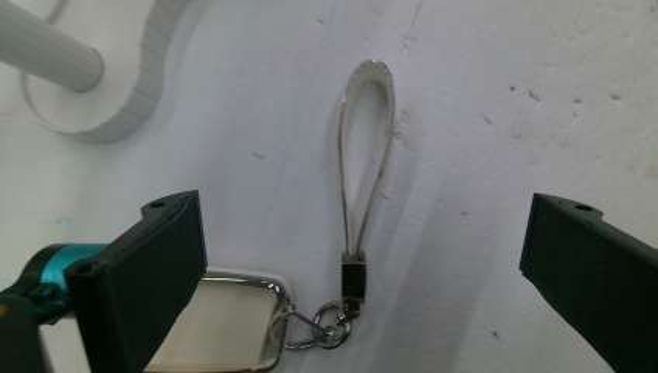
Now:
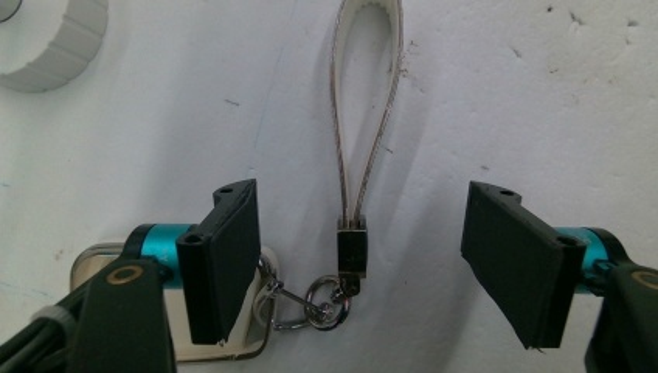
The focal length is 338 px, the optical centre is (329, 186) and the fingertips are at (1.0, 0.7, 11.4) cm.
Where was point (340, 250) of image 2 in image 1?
[344, 280]
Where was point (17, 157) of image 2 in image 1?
[79, 196]
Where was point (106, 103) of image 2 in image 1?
[155, 153]
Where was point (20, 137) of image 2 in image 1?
[83, 179]
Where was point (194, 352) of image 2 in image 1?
[209, 367]
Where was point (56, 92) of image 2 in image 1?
[117, 144]
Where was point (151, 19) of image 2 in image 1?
[196, 88]
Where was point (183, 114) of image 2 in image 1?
[217, 164]
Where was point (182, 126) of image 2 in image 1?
[216, 174]
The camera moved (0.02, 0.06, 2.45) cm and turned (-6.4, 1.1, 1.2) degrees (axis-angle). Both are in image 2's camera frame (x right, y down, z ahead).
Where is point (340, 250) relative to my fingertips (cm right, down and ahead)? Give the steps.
Same point in image 1: (344, 280)
Lens distortion: small
With the camera's turn undone = (344, 280) rotated by (6.4, -1.1, -1.2) degrees = (339, 240)
Parallax in y = 240 - 250 = -10 px
Pixels from centre = 240 - 186 = 54 px
Depth = (focal length * move down - pixels from centre * move ahead) / parallax = (338 * 0.06 - 54 * 2.45) / (-10) = (20.28 - 132.3) / (-10) = -112.02 / (-10) = 11.2 cm
Right of the camera = (x - centre x) * depth / focal length = (340 - 329) * 11.2 / 338 = 0.4 cm
Down from the camera = (y - centre y) * depth / focal length = (250 - 186) * 11.2 / 338 = 2.1 cm
Offset = (right, down, depth) - fingertips = (0.4, 2.1, 11.2) - (1.0, 0.7, 11.4) = (-0.6, 1.4, -0.2) cm
If I closed now, would that point be between the fingertips? maybe
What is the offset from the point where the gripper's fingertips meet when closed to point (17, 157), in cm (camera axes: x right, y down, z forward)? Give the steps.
Same point in image 1: (79, 196)
Lens distortion: small
With the camera's turn undone = (79, 196) rotated by (6.4, -1.1, -1.2) degrees = (68, 163)
Parallax in x = 68 - 17 = 51 px
Pixels from centre = 68 - 329 = -261 px
Depth = (focal length * move right - pixels from centre * move ahead) / parallax = (338 * 0.02 - (-261) * 2.45) / 51 = (6.76 - (-639.45)) / 51 = 646.21 / 51 = 12.7 cm
Right of the camera = (x - centre x) * depth / focal length = (17 - 329) * 12.7 / 338 = -11.7 cm
Down from the camera = (y - centre y) * depth / focal length = (157 - 186) * 12.7 / 338 = -1.1 cm
Offset = (right, down, depth) - fingertips = (-11.7, -1.1, 12.7) - (1.0, 0.7, 11.4) = (-12.7, -1.8, 1.3) cm
If I closed now, would that point be between the fingertips? no
